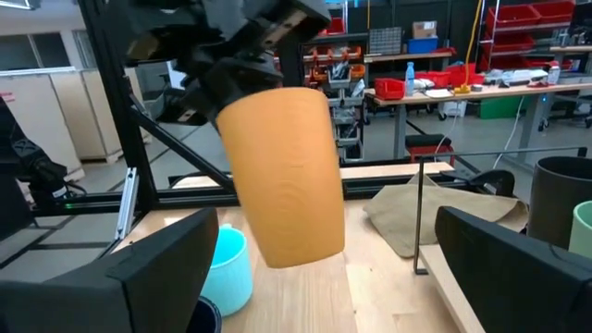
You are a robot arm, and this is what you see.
Estimate the camera's range to pixel 6,136. Measure in cm. Leave out the unit.
=> 56.2
Which of these is closer to the viewer: pixel 537,141 or pixel 322,277?
=> pixel 322,277
Is it more than 100 cm from the camera to pixel 558,141? (yes/no)
=> Yes
